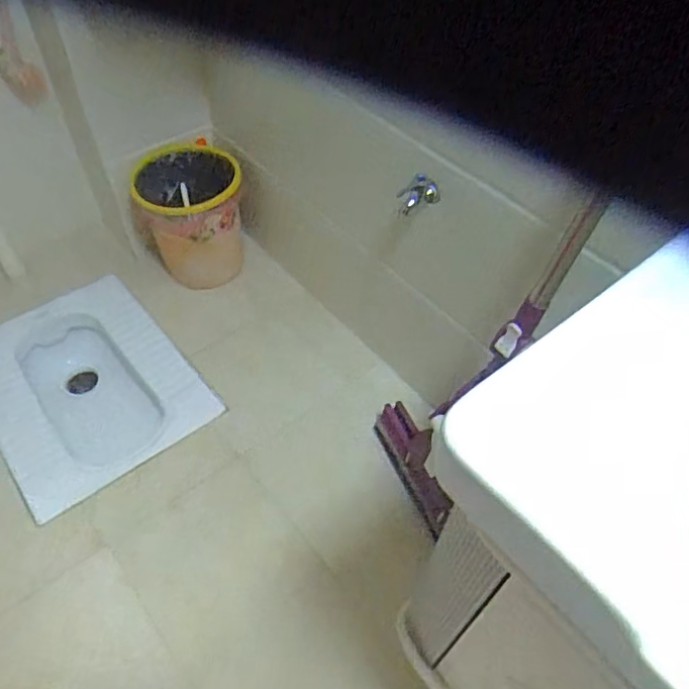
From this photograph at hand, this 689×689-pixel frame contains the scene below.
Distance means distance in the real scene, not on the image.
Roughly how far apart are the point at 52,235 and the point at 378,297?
88.5 cm

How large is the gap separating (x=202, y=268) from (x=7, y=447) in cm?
59.3

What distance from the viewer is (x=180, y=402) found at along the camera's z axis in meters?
1.290

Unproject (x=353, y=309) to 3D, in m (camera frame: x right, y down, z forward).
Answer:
(0.020, -0.082, 1.355)

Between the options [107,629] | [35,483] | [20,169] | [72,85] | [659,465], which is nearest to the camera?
[659,465]

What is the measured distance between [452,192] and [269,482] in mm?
674

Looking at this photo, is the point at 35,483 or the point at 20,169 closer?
the point at 35,483

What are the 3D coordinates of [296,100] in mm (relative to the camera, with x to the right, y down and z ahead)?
(-90, -458, 1087)

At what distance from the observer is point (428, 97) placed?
80.3cm

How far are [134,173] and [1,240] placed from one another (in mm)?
361

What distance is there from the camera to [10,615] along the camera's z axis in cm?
100.9

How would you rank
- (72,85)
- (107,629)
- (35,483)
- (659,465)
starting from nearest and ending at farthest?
(659,465)
(107,629)
(35,483)
(72,85)

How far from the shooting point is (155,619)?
102.0 cm

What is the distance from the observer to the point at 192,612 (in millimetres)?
1032

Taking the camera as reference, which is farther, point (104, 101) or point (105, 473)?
point (104, 101)

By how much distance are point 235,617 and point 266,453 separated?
0.324 meters

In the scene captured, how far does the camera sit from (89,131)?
134.1cm

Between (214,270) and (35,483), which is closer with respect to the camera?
(35,483)

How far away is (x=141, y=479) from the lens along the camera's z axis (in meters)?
1.170

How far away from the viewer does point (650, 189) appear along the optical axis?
851 millimetres

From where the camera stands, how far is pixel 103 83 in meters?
1.283

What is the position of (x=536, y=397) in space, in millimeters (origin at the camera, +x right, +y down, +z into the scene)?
(129, 35, 388)

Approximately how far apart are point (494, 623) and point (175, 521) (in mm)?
804
